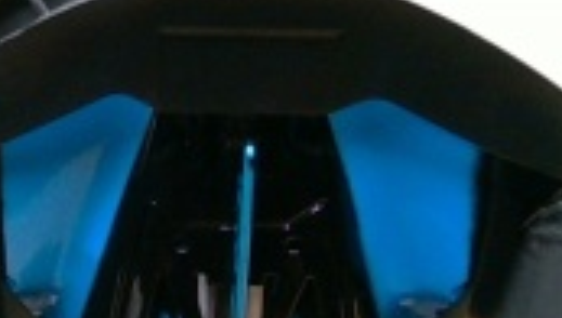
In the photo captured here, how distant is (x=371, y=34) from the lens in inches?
2.65

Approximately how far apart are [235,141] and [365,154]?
0.014 m

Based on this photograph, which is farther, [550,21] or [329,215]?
[550,21]

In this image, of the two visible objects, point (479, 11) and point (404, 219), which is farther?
point (479, 11)

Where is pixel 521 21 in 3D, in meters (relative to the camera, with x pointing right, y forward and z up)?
(0.083, 0.263, 0.049)

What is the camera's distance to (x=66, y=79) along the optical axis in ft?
0.211

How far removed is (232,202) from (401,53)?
0.024 meters

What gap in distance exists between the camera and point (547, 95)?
0.074m

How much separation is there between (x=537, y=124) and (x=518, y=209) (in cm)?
1.3

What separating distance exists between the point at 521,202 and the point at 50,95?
2.09 inches

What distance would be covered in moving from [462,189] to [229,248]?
0.086 ft

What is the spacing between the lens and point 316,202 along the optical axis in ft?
0.264

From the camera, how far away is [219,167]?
0.076 meters

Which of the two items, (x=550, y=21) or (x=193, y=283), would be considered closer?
(x=193, y=283)

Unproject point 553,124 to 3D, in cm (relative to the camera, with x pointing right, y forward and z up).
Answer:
(2.7, 7.6, 0.4)

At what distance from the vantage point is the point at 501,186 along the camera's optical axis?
8.2 cm

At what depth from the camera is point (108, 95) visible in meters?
0.066

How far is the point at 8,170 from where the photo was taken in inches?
2.78

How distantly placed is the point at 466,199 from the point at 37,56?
48mm

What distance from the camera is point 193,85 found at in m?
0.066

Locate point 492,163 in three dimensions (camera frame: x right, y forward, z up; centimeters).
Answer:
(2.2, 8.0, 0.0)
